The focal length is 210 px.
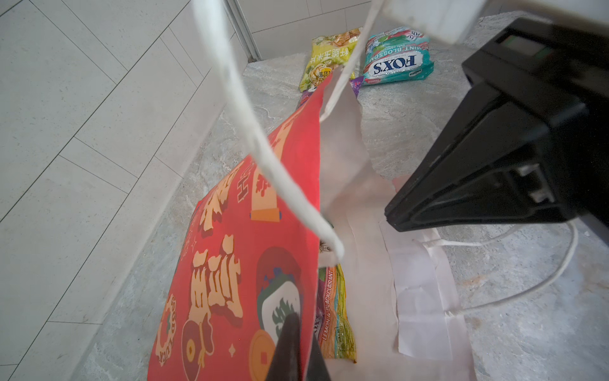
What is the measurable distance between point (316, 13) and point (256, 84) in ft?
0.806

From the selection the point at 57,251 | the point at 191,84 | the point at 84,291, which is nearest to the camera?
the point at 57,251

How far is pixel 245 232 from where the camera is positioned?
128mm

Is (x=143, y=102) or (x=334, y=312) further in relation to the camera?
(x=143, y=102)

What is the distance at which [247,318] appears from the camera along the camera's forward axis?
0.363 ft

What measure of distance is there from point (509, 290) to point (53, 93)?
0.700m

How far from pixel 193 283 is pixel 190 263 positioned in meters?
0.019

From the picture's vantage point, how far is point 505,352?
21.9cm

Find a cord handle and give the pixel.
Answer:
[263,148]

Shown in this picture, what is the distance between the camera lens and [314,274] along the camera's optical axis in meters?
0.082

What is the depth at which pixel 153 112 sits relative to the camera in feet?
1.600

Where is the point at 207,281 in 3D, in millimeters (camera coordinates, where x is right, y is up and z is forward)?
(-62, -52, 150)

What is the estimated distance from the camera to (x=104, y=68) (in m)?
0.404

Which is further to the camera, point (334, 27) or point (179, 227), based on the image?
point (334, 27)

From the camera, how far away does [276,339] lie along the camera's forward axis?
93 mm

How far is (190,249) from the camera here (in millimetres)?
186

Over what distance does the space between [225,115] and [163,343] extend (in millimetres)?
553

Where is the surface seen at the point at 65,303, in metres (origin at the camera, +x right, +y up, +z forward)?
(-0.415, -0.170, 0.382)
